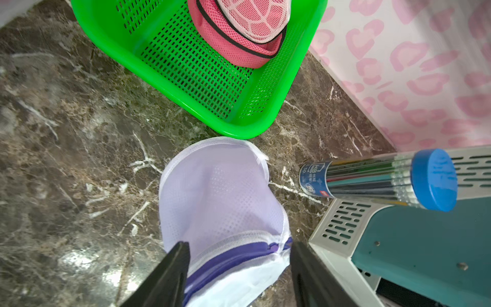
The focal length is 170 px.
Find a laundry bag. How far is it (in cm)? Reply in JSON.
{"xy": [246, 53], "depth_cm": 32.2}
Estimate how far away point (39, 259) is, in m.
0.209
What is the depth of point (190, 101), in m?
0.203
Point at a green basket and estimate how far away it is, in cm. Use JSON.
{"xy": [145, 33], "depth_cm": 28.2}
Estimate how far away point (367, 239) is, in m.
0.280
